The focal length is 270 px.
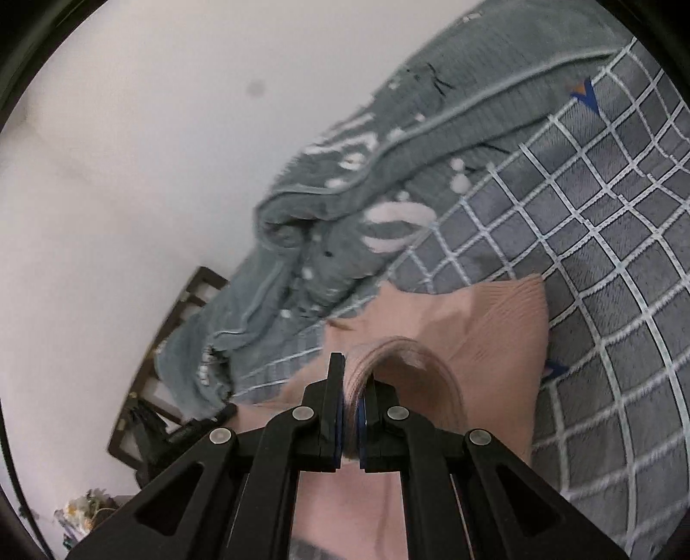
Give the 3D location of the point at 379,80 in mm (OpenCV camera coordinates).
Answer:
(67, -493, 465)

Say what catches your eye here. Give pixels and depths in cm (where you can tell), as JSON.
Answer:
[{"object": "dark wooden headboard", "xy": [167, 320], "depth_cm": 94.3}, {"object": "bedspread", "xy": [604, 276]}]

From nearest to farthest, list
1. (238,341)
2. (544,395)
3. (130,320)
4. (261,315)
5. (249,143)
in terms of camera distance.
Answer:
(544,395) → (261,315) → (238,341) → (249,143) → (130,320)

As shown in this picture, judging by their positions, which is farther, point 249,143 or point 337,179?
point 249,143

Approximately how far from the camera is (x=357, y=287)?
1.258 ft

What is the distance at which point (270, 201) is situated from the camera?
379mm

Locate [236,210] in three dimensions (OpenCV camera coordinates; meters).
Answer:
(-0.418, -0.304, 0.879)

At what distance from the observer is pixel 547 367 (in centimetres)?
13.5

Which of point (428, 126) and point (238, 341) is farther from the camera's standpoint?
point (238, 341)

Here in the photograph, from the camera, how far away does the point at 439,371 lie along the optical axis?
0.12 meters

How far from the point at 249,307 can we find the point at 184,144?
66.7cm

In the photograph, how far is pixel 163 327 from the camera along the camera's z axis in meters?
0.92

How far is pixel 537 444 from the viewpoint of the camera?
0.362ft

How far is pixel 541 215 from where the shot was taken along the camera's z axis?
181 millimetres

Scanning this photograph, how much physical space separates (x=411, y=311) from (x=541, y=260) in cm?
13.5

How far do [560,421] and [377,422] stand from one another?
124mm

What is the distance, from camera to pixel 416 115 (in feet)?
0.82

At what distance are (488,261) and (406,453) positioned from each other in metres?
0.20
